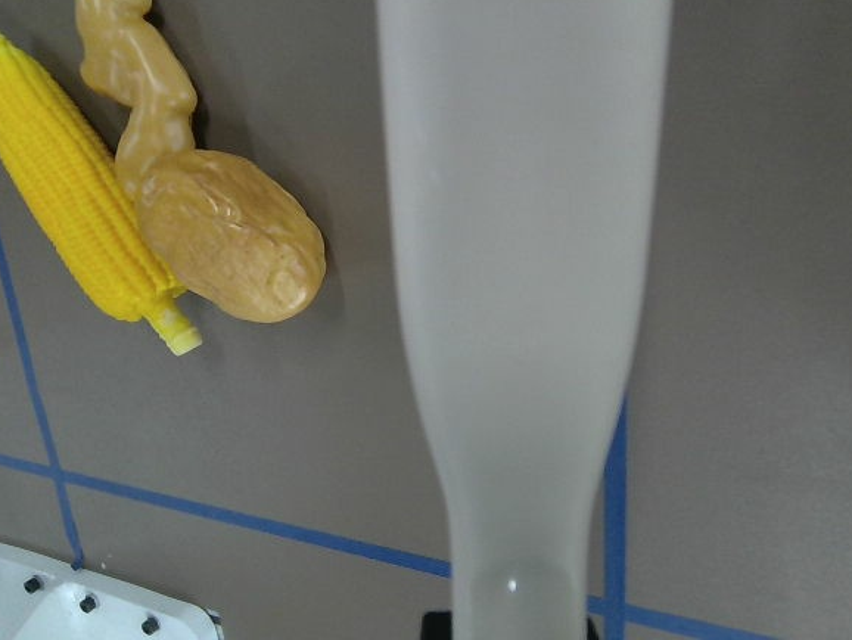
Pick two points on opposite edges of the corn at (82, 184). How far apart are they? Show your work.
True size ≈ 4.6 cm
Endpoints: (32, 214), (111, 168)
Size in the image = √((111 - 32)² + (214 - 168)²) = 91 px
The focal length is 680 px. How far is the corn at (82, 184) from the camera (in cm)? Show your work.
Distance = focal length × true size / size in the image = 680 × 4.6 / 91 = 34.4 cm
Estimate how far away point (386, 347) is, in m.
0.338
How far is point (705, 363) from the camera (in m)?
0.276
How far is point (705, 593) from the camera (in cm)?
30.6
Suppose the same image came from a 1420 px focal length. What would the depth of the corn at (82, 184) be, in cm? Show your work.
Distance = focal length × true size / size in the image = 1420 × 4.6 / 91 = 71.8 cm
